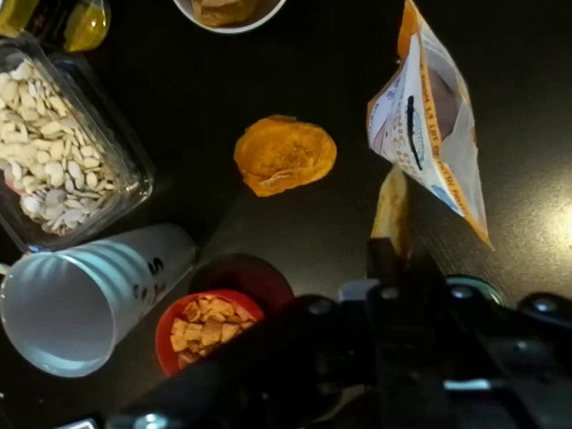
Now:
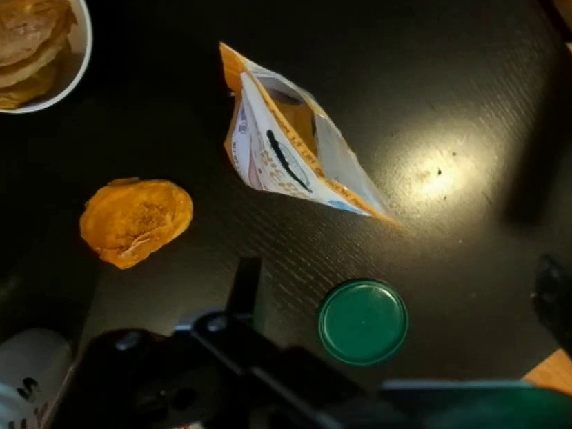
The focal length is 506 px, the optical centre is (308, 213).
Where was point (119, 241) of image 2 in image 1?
[263, 170]
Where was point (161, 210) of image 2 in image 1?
[307, 152]
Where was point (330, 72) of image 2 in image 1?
[508, 62]
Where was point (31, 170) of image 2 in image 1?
[211, 88]
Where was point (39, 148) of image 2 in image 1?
[223, 70]
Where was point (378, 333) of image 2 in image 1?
hidden
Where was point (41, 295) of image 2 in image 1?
[187, 198]
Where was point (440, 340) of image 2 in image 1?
hidden
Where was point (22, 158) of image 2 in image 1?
[207, 75]
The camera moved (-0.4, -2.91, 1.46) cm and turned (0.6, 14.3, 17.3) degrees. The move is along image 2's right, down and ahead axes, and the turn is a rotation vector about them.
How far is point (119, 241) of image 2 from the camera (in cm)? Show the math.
Match in image 1: (263, 170)
Lens distortion: small
Without the rotation = (263, 170) rotated by (-0.6, -14.3, -17.3) degrees = (121, 209)
Disparity in y = 209 - 241 = -32 px
Pixels from centre = 209 - 213 = -4 px
Depth = (focal length * move down - pixels from centre * move ahead) / disparity = (506 * (-2.91) - (-4) * 1.46) / (-32) = (-1472.46 - (-5.84)) / (-32) = -1466.62 / (-32) = 45.8 cm
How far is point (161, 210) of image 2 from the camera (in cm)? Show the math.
Match in image 1: (307, 152)
Lens distortion: small
Without the rotation = (307, 152) rotated by (-0.6, -14.3, -17.3) degrees = (162, 178)
Disparity in y = 178 - 210 = -32 px
Pixels from centre = 178 - 213 = -35 px
Depth = (focal length * move down - pixels from centre * move ahead) / disparity = (506 * (-2.91) - (-35) * 1.46) / (-32) = (-1472.46 - (-51.1)) / (-32) = -1421.36 / (-32) = 44.4 cm
